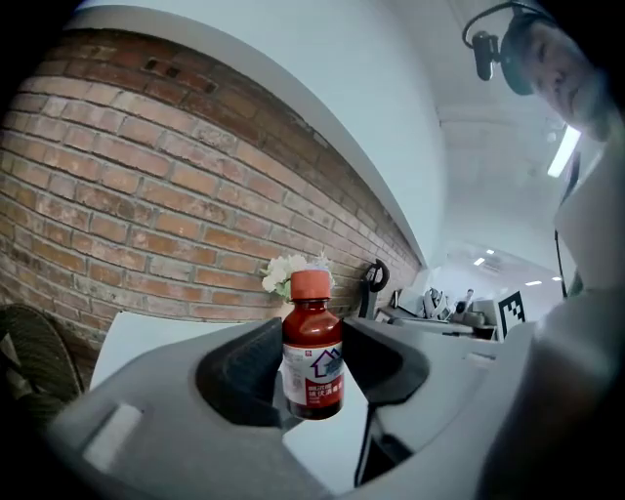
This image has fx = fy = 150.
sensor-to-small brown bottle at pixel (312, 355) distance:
8 centimetres
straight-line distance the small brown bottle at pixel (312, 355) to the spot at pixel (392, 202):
75 centimetres
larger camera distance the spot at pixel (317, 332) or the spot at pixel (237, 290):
the spot at pixel (237, 290)
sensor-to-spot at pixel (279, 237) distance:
47 centimetres
